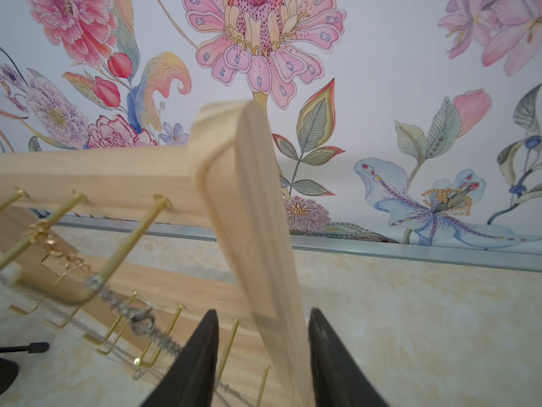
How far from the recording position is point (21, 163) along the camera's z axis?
8.9 cm

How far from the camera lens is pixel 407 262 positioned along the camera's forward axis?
31.5 cm

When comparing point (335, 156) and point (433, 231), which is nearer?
point (335, 156)

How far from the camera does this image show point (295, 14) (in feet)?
0.64

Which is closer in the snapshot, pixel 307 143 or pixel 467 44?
pixel 467 44

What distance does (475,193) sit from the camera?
27.7cm

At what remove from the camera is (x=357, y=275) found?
1.034 ft

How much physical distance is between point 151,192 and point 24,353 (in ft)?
1.53

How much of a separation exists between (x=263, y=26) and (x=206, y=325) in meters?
0.23

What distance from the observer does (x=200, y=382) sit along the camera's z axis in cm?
7.3

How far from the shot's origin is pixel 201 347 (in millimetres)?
74

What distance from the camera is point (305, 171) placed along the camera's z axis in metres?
0.30

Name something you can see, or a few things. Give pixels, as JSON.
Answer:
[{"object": "necklace", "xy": [142, 319]}, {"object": "top-bar hook", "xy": [131, 243]}]

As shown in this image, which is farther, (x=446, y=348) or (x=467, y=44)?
(x=446, y=348)

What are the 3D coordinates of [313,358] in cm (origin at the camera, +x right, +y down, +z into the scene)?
(1.7, 5.7, 9.2)

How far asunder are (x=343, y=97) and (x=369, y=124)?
0.134ft

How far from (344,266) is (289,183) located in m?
0.14

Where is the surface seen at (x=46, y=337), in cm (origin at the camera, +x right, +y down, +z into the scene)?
(-34.2, 19.0, 33.8)
